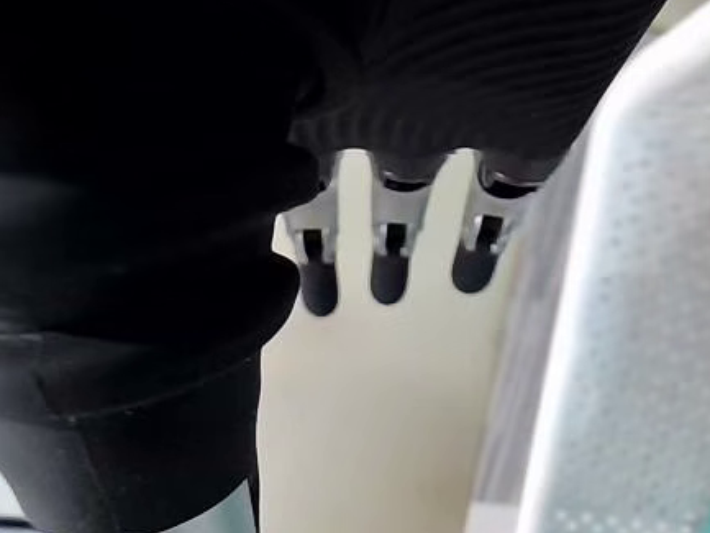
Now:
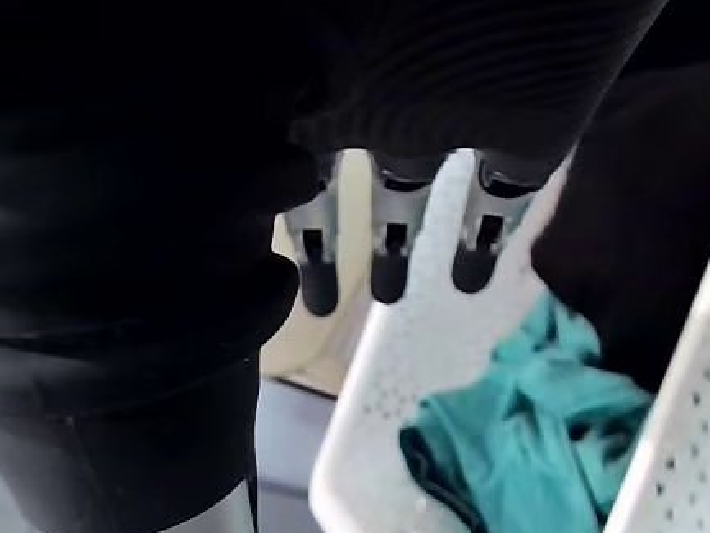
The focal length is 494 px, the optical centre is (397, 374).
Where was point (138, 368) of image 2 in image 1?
on the gripper
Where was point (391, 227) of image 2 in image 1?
on the gripper
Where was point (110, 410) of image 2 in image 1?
on the gripper
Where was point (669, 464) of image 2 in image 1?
out of view
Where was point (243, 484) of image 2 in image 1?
on the gripper
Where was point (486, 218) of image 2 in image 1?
on the gripper
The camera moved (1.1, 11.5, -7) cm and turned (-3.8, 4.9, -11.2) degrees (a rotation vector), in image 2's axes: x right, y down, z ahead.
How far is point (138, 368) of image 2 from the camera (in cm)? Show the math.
Match in image 1: it moves with the camera, so can't triangulate
Estimated depth ≈ 4.8 cm
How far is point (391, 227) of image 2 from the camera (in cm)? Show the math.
Match in image 1: it moves with the camera, so can't triangulate
Estimated depth ≈ 12.8 cm
